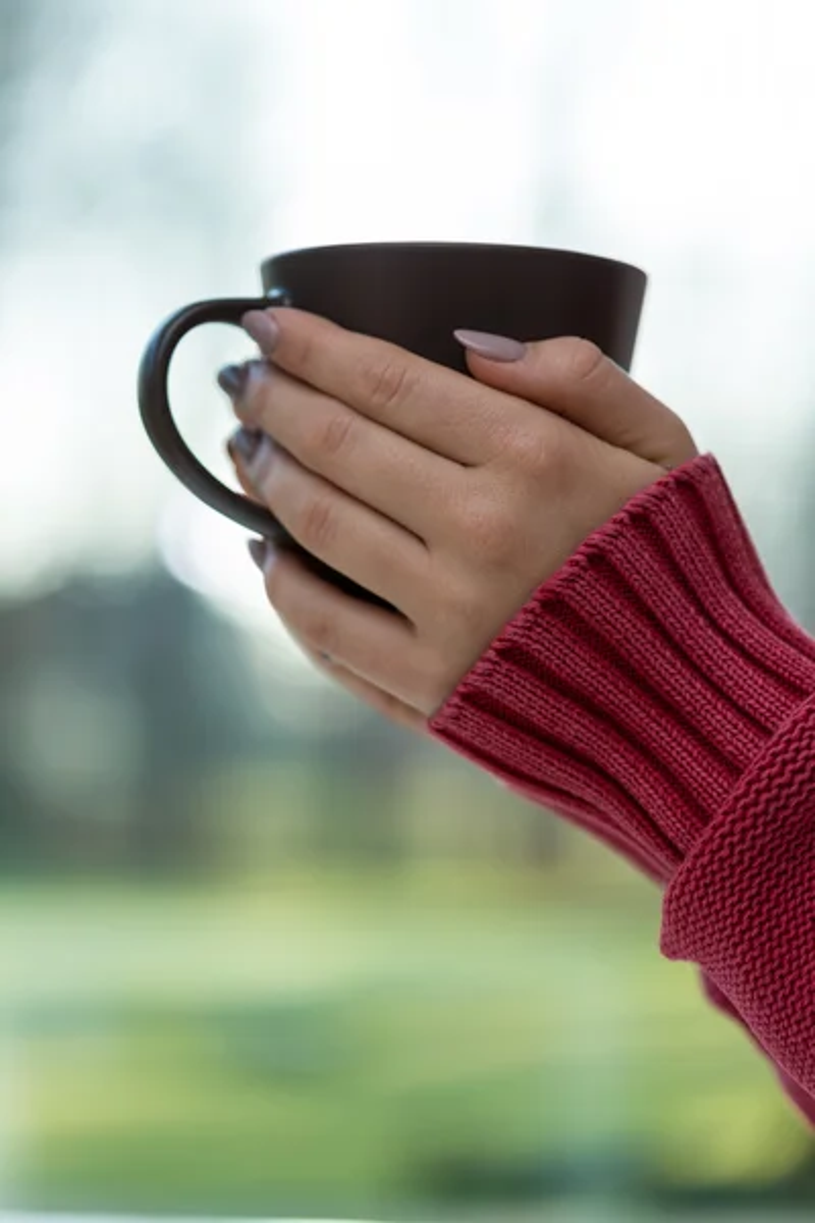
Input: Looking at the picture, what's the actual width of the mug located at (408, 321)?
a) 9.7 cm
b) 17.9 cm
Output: a) 9.7 cm
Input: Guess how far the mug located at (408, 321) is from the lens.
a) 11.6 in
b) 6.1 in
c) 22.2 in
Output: c) 22.2 in
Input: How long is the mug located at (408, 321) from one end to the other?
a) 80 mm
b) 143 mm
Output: b) 143 mm
